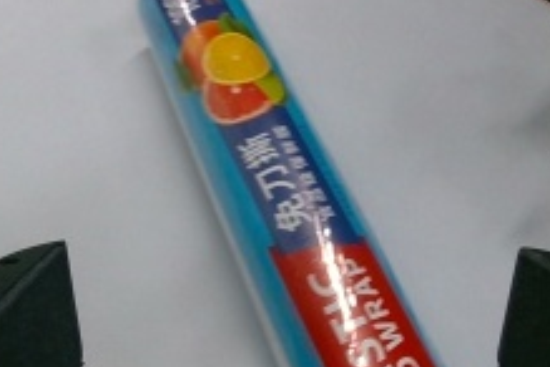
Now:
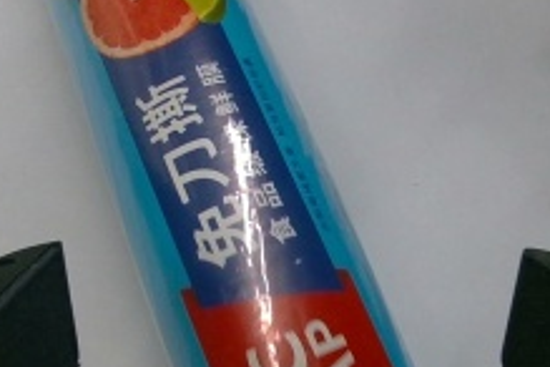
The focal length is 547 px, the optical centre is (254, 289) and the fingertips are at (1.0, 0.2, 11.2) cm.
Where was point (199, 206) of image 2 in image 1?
[278, 200]
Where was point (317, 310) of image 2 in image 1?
[348, 253]
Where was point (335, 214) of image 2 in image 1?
[356, 208]
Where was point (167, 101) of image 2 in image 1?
[257, 146]
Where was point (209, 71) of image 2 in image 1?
[281, 130]
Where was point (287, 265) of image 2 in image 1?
[330, 230]
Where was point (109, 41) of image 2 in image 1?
[221, 116]
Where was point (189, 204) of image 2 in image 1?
[272, 200]
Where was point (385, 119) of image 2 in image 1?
[386, 171]
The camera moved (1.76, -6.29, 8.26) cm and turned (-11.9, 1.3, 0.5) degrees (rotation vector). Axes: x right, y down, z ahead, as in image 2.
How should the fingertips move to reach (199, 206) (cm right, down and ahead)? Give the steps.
In image 1: (278, 200)
Lens distortion: small
Corrected for the turn = (278, 200) rotated by (11.9, -1.3, -0.5) degrees = (265, 77)
Parallax in y = 77 − 206 = -129 px
Pixels from centre = 77 − 289 = -212 px
Depth = (focal length × move down − pixels from centre × move ahead) / parallax = (547 × (-6.29) − (-212) × 8.26) / (-129) = (-3440.63 − (-1751.12)) / (-129) = -1689.51 / (-129) = 13.1 cm
Right of the camera = (x − centre x) × depth / focal length = (199 − 254) × 13.1 / 547 = -1.3 cm
Down from the camera = (y − centre y) × depth / focal length = (206 − 289) × 13.1 / 547 = -2.0 cm
Offset = (right, down, depth) − fingertips = (-1.3, -2.0, 13.1) − (1.0, 0.2, 11.2) = (-2.3, -2.2, 1.9) cm
Would closing now pinch that exact spot? no
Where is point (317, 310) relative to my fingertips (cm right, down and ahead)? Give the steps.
In image 1: (348, 253)
Lens distortion: small
Corrected for the turn = (348, 253) rotated by (11.9, -1.3, -0.5) degrees = (338, 135)
Parallax in y = 135 − 310 = -175 px
Pixels from centre = 135 − 289 = -154 px
Depth = (focal length × move down − pixels from centre × move ahead) / parallax = (547 × (-6.29) − (-154) × 8.26) / (-175) = (-3440.63 − (-1272.04)) / (-175) = -2168.59 / (-175) = 12.4 cm
Right of the camera = (x − centre x) × depth / focal length = (317 − 254) × 12.4 / 547 = 1.4 cm
Down from the camera = (y − centre y) × depth / focal length = (310 − 289) × 12.4 / 547 = 0.5 cm
Offset = (right, down, depth) − fingertips = (1.4, 0.5, 12.4) − (1.0, 0.2, 11.2) = (0.4, 0.3, 1.2) cm
Would closing now pinch that exact spot? maybe
